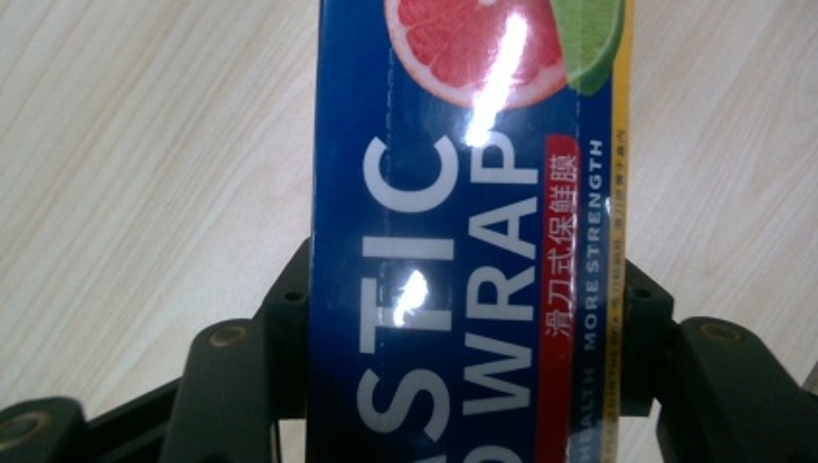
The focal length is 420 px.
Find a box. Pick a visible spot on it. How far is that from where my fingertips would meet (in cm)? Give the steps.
Where the fingertips would meet: pixel (444, 259), depth ≈ 11.4 cm
Box: pixel (467, 276), depth ≈ 5.9 cm
Forward = object depth − fingertip depth = 5.9 − 11.4 = -5.5 cm
Right of the fingertips ≈ -0.1 cm
Down from the fingertips ≈ -0.1 cm
Straight-line distance = √(forward² + right² + down²) = √((-5.5)² + (-0.1)² + (-0.1)²) = 5.5 cm
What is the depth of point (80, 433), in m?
0.056
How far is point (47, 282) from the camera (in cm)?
16.6
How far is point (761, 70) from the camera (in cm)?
18.4
